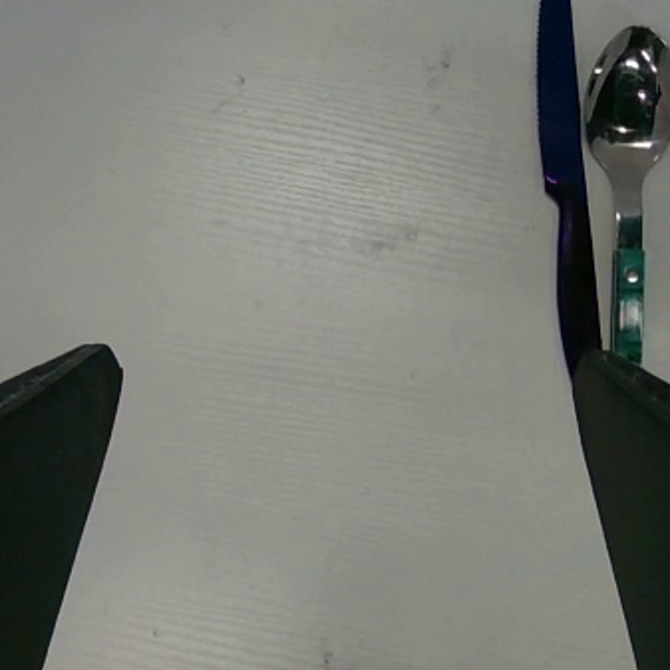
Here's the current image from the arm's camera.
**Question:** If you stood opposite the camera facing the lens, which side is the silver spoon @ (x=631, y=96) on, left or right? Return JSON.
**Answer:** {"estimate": "left"}

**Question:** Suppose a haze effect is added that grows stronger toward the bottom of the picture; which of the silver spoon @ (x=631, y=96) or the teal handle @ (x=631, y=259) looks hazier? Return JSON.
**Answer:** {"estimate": "the teal handle"}

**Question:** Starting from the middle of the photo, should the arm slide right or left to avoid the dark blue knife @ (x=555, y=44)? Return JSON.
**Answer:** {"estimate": "left"}

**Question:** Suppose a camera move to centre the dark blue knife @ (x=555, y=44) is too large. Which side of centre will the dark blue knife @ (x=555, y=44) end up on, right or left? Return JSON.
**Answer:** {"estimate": "left"}

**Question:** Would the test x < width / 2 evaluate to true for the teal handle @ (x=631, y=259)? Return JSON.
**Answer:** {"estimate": "no"}

